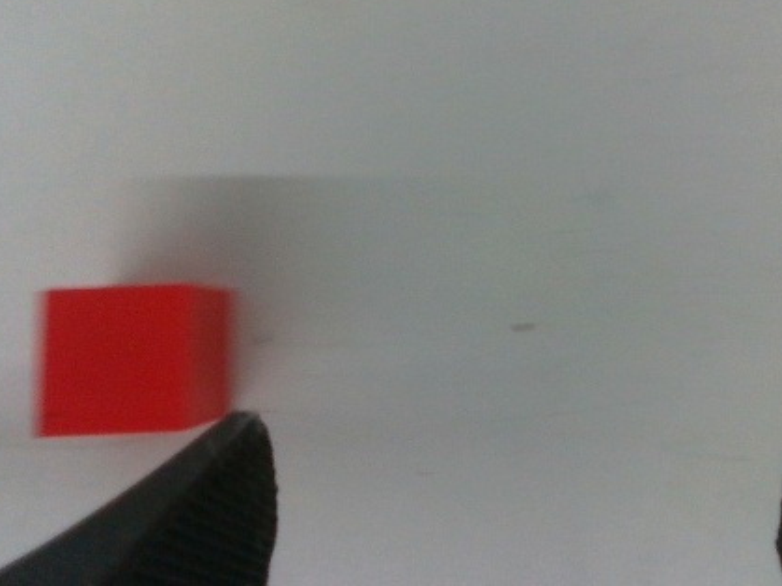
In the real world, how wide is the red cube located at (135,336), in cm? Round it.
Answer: Probably around 5 cm.
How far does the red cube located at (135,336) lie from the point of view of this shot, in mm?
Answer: Around 278 mm.
